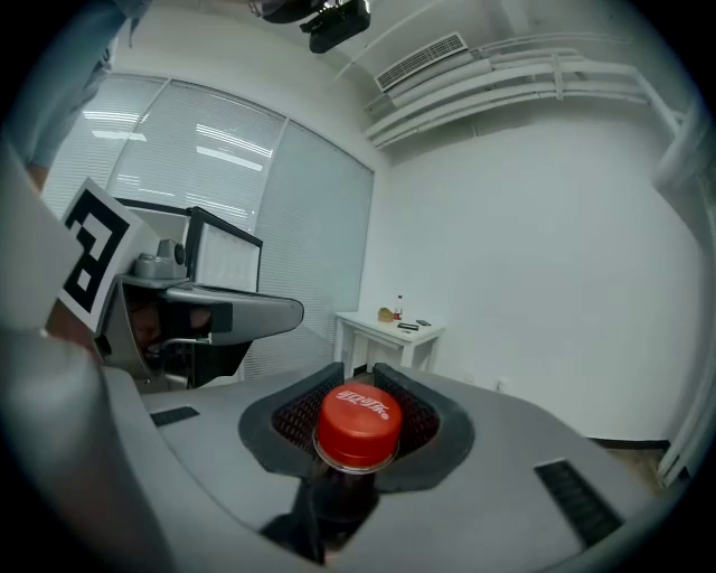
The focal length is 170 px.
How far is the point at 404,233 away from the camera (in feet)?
5.730

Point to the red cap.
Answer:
[358, 423]

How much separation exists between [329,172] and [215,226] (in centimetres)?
125.8

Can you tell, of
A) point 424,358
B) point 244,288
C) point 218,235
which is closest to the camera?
point 218,235

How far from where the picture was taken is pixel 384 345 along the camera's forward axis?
1810 millimetres

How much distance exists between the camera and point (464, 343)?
3.990 feet

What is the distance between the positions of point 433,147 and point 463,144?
360mm

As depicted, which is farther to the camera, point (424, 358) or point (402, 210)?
point (402, 210)

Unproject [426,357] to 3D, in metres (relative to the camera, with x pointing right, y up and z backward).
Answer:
(0.622, -0.721, -1.427)

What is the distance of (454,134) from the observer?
53.32 inches

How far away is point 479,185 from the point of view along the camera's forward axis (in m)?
1.199

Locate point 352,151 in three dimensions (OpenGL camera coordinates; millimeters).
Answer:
(-68, 1350, -1543)

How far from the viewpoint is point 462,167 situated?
130.8 cm

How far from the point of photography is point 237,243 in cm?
59.5

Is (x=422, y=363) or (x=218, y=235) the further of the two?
(x=422, y=363)

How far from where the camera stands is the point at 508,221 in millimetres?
1032

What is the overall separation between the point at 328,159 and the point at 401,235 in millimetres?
1057

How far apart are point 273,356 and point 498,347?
1751 mm
